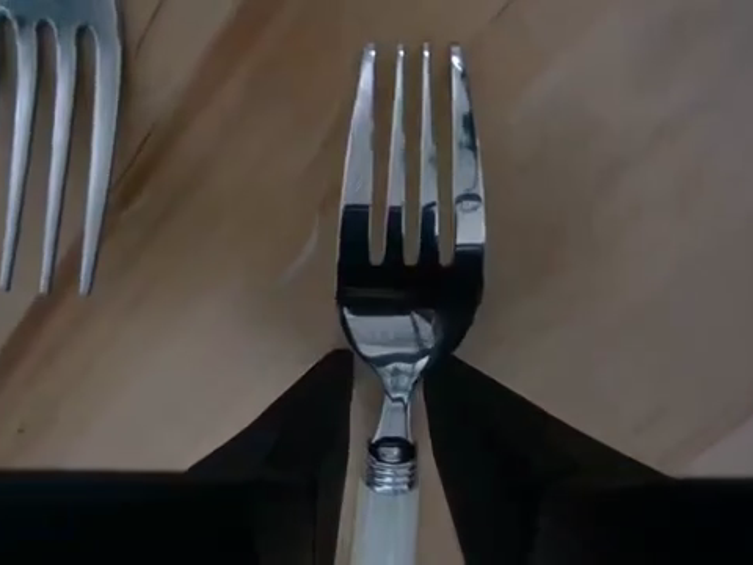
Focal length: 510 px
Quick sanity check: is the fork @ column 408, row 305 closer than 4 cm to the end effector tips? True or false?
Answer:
true
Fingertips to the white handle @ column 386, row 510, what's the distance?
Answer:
2.7 cm
